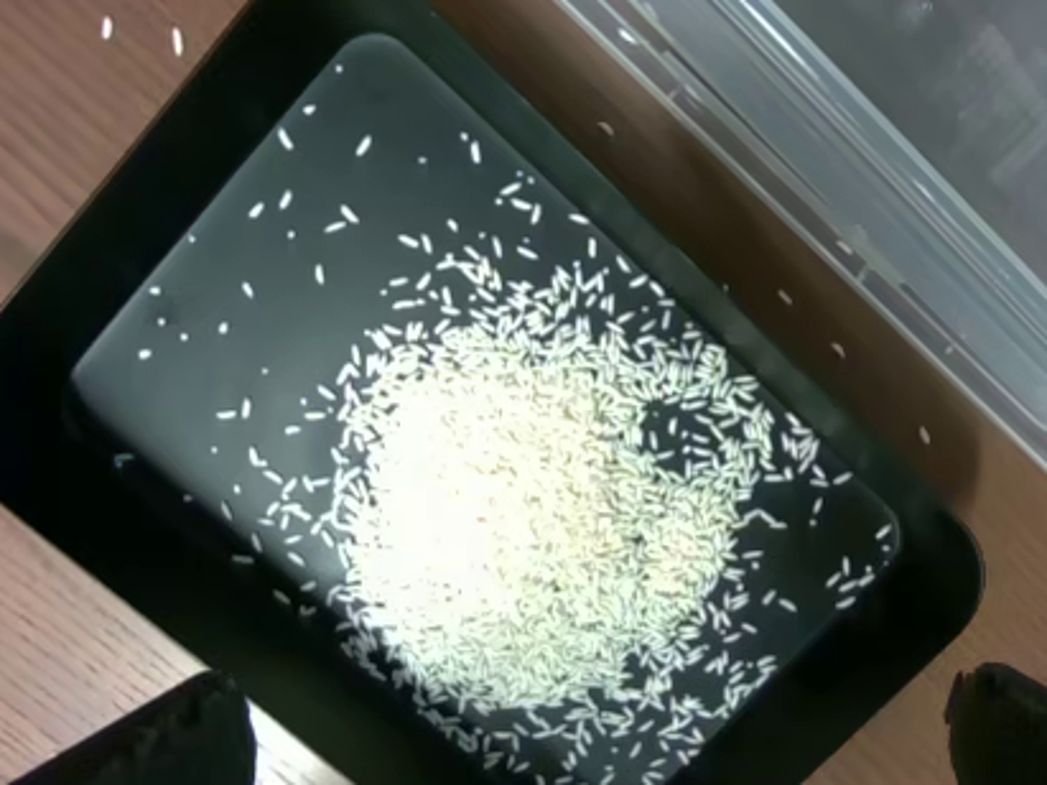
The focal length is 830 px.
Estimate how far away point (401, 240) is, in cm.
26.2
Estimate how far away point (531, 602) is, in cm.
28.4
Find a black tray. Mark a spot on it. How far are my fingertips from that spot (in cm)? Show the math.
Where the fingertips would meet: at (586, 713), depth ≈ 9.5 cm
Black tray: at (42, 419), depth ≈ 26.3 cm
Ahead = object depth - fingertip depth = 26.3 - 9.5 = 16.8 cm
Right of the fingertips ≈ -17.6 cm
Down from the fingertips ≈ -3.4 cm
Straight-line distance = √(ahead² + right² + down²) = √(16.8² + (-17.6)² + (-3.4)²) = 24.6 cm
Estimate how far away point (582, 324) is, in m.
0.268
